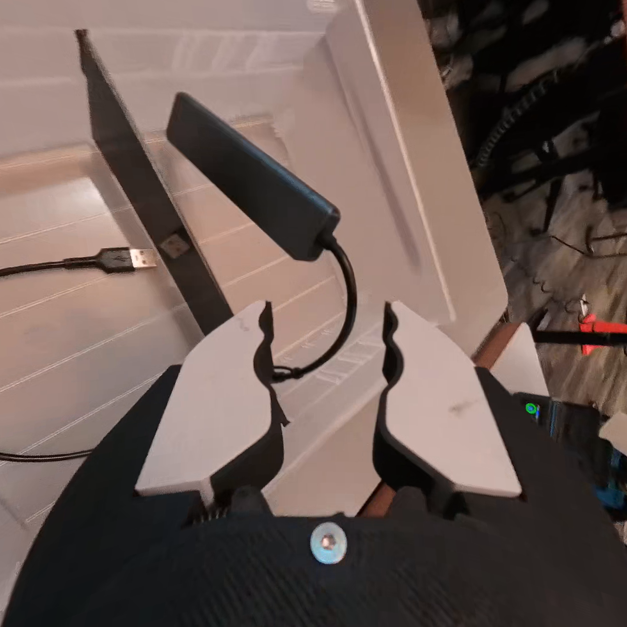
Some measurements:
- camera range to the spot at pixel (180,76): 0.181 m.
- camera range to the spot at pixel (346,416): 0.172 m.
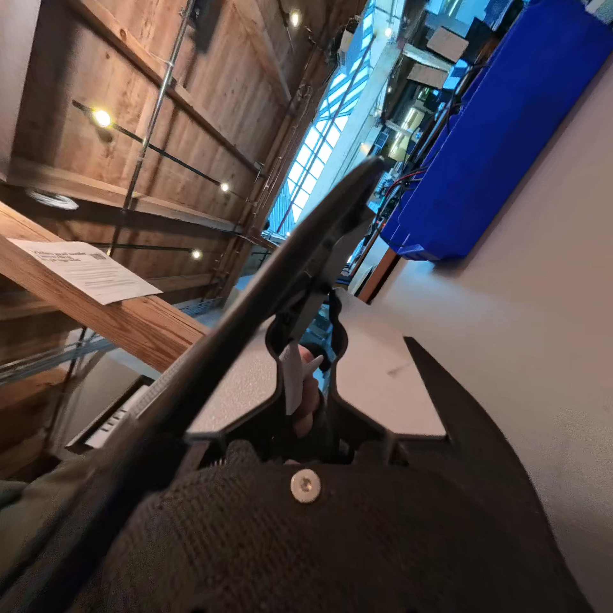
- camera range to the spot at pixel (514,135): 0.299 m.
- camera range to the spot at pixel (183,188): 3.766 m.
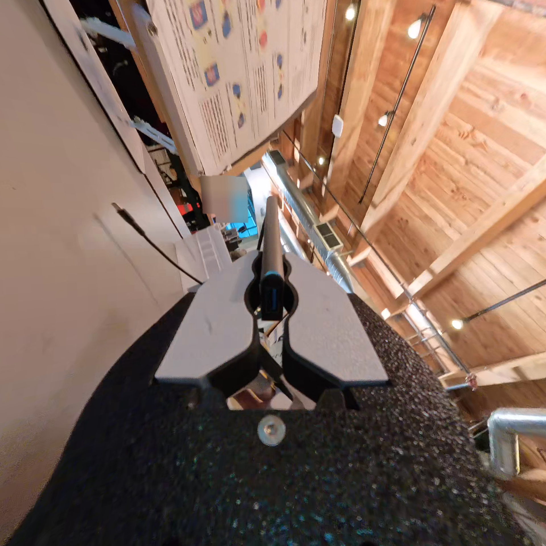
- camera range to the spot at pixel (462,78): 2.170 m.
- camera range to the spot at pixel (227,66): 0.367 m.
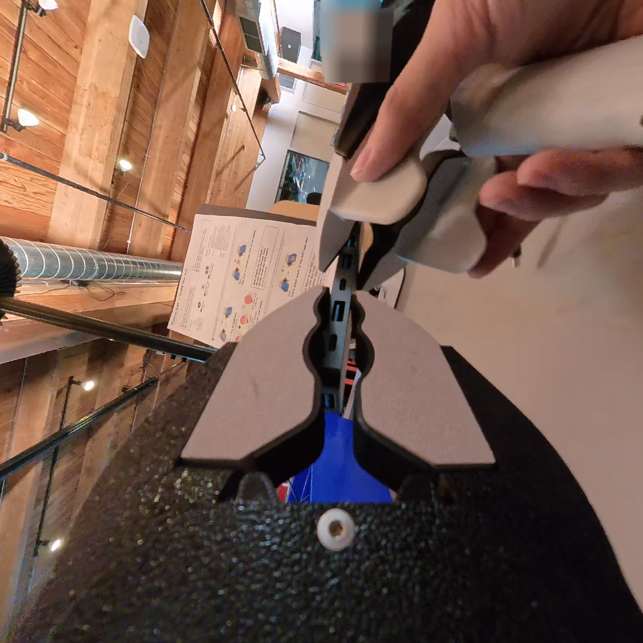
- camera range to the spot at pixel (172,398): 0.078 m.
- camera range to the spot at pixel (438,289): 0.393 m.
